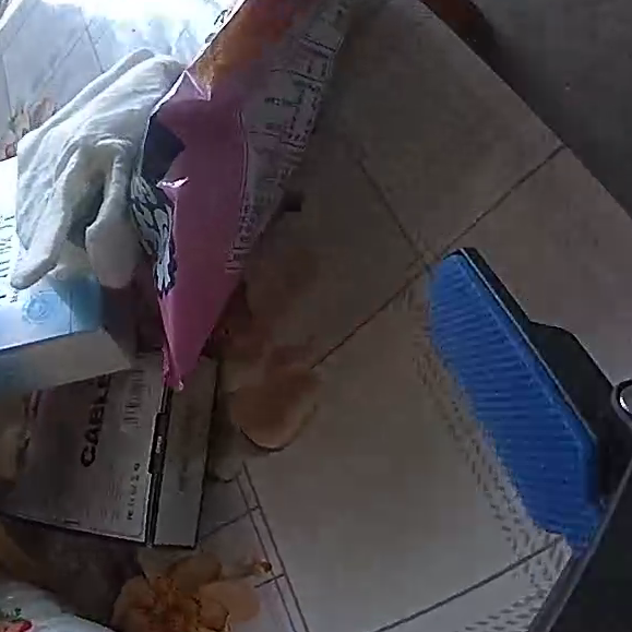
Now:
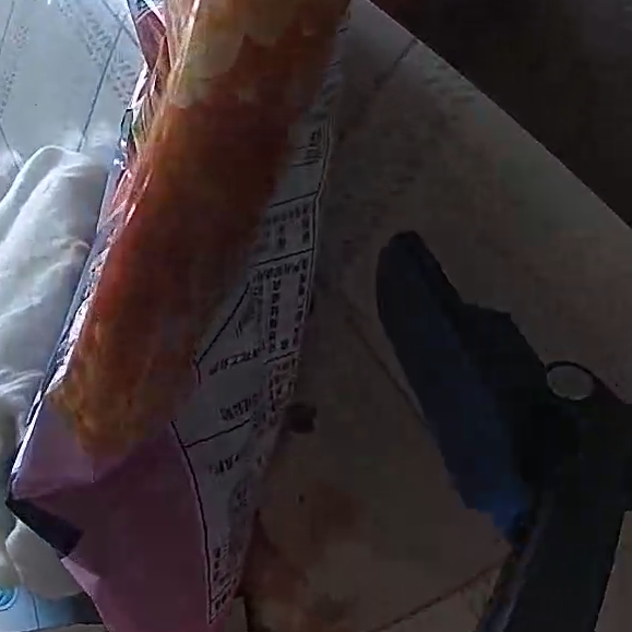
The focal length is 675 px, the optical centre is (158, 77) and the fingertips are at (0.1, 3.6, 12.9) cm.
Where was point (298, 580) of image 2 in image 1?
[265, 337]
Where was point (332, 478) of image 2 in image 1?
[306, 245]
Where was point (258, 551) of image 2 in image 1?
[239, 313]
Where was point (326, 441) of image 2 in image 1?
[306, 221]
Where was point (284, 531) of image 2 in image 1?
[261, 294]
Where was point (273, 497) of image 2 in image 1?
[261, 266]
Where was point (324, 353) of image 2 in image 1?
[315, 164]
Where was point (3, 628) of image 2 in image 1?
[39, 333]
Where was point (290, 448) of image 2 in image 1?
[281, 223]
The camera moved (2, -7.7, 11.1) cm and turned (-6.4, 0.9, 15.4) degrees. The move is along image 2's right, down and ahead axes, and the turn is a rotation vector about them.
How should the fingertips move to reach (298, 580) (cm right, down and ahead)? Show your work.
Match in image 1: (265, 337)
Lens distortion: too large to triangulate
Estimated depth ≈ 13.7 cm
Right of the camera ≈ 3.7 cm
Down from the camera ≈ 13.1 cm
Offset = (right, down, depth) − fingertips = (3.7, 13.1, 13.7) − (0.1, 3.6, 12.9) = (3.6, 9.5, 0.8) cm
Between the fingers? no
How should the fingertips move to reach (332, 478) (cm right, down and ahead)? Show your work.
Match in image 1: (306, 245)
Lens distortion: too large to triangulate
Estimated depth ≈ 13.5 cm
Right of the camera ≈ 4.1 cm
Down from the camera ≈ 9.5 cm
Offset = (right, down, depth) − fingertips = (4.1, 9.5, 13.5) − (0.1, 3.6, 12.9) = (4.0, 5.9, 0.6) cm
Between the fingers? no
